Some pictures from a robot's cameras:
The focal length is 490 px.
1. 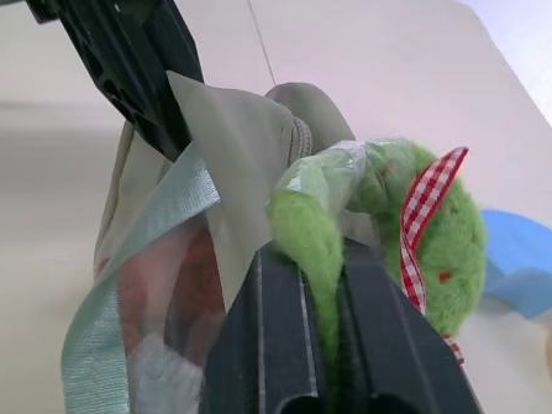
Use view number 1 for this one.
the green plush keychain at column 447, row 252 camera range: 11.1 cm
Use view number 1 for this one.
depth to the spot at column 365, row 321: 6.3 cm
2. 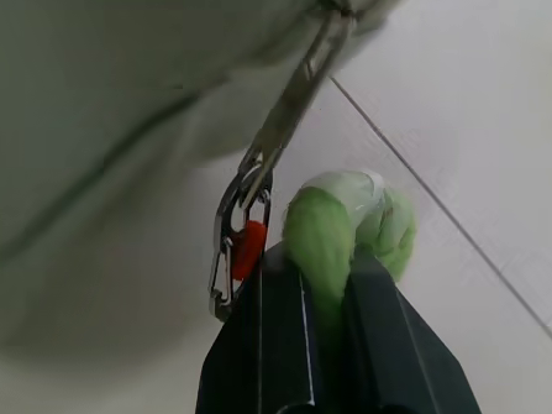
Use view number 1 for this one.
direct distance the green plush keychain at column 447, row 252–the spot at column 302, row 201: 4.8 cm
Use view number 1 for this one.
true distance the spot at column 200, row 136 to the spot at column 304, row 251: 6.8 cm
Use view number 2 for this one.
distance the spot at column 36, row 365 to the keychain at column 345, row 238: 8.9 cm
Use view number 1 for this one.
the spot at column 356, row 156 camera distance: 10.7 cm
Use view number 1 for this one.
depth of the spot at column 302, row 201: 8.0 cm
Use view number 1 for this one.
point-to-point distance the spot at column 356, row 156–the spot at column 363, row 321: 5.1 cm
